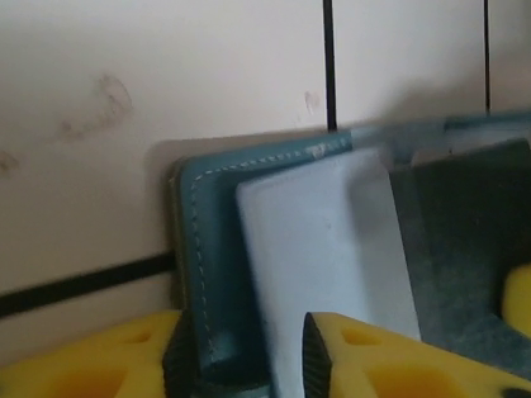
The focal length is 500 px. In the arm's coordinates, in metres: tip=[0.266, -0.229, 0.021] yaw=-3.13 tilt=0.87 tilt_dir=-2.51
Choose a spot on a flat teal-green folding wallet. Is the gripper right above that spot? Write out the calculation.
Flat teal-green folding wallet: pixel (205, 251)
Going straight down, the gripper lands at: (219, 324)
Offset right in the image ≈ -0.003 m
Offset up in the image ≈ 0.015 m
Image right, in the arm's axes = (cos(yaw), sin(yaw)) = (cos(-3.13), sin(-3.13)) = (-1.000, -0.012)
Image up, in the arm's axes = (-sin(yaw), cos(yaw)) = (0.012, -1.000)
Move = offset right × image right + offset up × image up = -0.003 × (-1.000, -0.012) + 0.015 × (0.012, -1.000) = (0.003, -0.015) m
New position = tip + move = (0.266, -0.229) + (0.003, -0.015) = (0.269, -0.244) m
Distance to move = √(0.003² + (-0.015)²) = 0.015 m
Lined up (within 0.02 m)? 0.015 < 0.02, so yes
